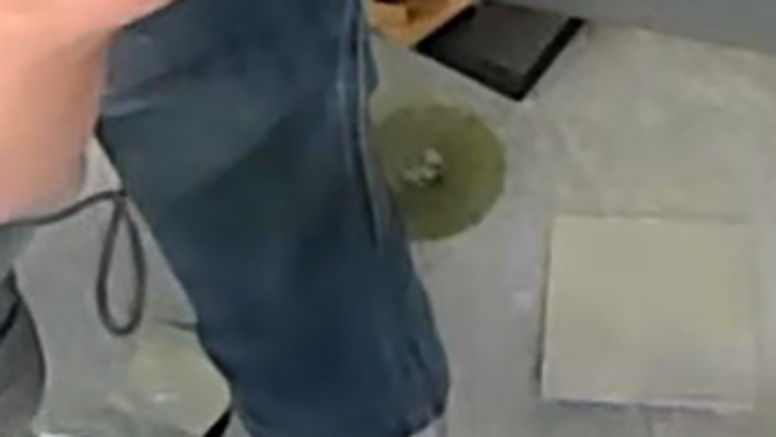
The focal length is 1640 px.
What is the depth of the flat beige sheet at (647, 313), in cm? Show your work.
Edge pixels: (542, 313), (756, 313)
Real span ~ 15.5 cm
Apparent span = 756 - 542 = 214 px
Distance from the camera = focal length * real span / apparent span = 1640 * 15.5 / 214 = 118.8 cm
